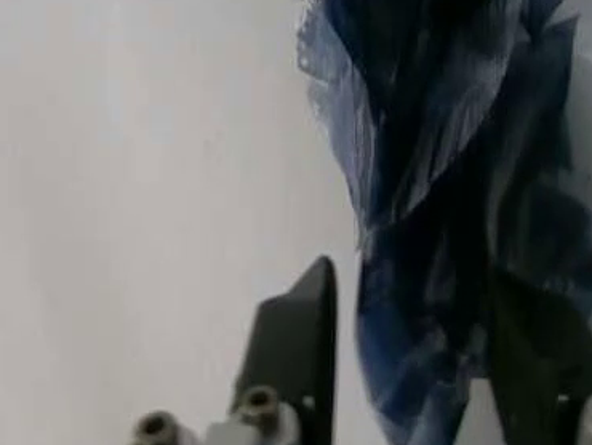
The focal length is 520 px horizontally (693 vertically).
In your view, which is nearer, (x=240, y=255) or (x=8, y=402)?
(x=240, y=255)

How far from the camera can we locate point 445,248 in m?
0.113

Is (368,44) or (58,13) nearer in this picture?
(368,44)

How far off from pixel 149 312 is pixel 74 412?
13.3 centimetres

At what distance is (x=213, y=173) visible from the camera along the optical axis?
21.1 cm

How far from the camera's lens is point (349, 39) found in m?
0.104

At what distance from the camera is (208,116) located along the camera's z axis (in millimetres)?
207

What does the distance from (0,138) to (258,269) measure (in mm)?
218

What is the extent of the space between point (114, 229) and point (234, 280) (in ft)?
0.289

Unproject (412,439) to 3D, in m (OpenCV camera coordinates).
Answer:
(0.026, 0.037, 0.114)

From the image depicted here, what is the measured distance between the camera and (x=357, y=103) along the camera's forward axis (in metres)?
0.106

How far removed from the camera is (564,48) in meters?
0.109

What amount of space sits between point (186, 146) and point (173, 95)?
0.016 meters

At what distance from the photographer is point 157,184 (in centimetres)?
23.8

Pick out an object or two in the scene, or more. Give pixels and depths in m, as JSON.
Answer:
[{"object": "bunched blue handles", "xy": [434, 93], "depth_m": 0.105}]

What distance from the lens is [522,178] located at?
0.114 meters

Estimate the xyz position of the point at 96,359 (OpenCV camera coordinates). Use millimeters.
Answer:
(-117, 61, 314)

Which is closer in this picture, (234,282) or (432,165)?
(432,165)
